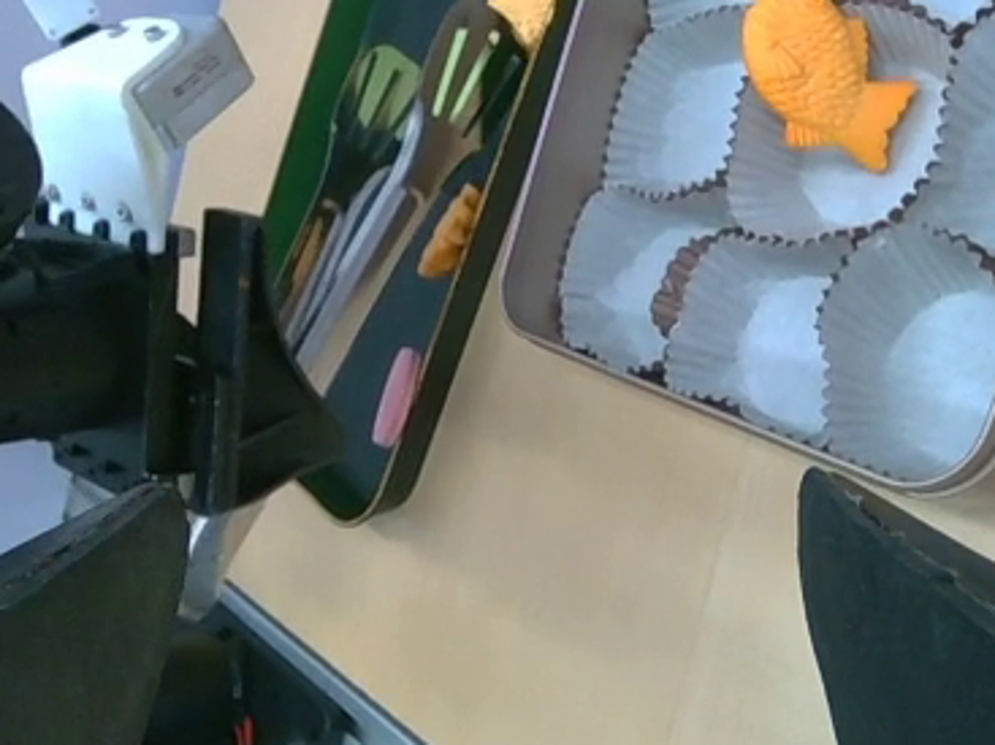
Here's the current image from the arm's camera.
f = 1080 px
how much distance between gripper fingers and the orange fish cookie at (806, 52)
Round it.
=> Roughly 22 cm.
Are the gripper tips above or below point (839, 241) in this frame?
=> Below.
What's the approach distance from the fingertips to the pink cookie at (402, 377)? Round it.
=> Roughly 22 cm.
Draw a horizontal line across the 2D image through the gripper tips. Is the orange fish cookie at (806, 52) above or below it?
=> Above.
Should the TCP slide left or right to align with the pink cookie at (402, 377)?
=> Left.
